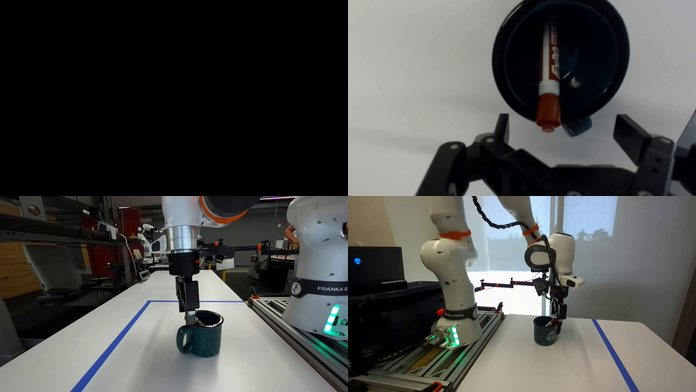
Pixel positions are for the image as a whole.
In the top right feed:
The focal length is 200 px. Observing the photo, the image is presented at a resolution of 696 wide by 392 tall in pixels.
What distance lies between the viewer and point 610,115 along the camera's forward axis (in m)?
0.268

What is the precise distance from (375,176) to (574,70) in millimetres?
292

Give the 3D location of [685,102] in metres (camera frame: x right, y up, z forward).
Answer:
(0.221, -0.005, 0.272)

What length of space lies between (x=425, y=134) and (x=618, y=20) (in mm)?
244

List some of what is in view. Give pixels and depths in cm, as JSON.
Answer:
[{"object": "red marker", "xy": [549, 87], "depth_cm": 15.5}]

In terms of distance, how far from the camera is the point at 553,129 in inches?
5.69

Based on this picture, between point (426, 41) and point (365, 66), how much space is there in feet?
0.243

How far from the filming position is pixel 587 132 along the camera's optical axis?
0.899 ft

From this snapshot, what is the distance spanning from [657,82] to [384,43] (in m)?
0.327

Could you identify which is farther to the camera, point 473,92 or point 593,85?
point 473,92

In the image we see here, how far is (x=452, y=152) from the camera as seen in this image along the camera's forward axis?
0.338 ft

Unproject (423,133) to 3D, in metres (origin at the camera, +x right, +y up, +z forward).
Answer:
(-0.127, -0.043, 0.253)

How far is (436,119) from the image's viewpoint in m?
0.248

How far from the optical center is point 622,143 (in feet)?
0.488

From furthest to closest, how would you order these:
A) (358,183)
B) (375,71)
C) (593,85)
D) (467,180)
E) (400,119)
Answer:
(358,183), (400,119), (375,71), (593,85), (467,180)

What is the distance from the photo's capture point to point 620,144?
150 mm

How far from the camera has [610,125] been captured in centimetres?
27.3

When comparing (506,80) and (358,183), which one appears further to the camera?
(358,183)
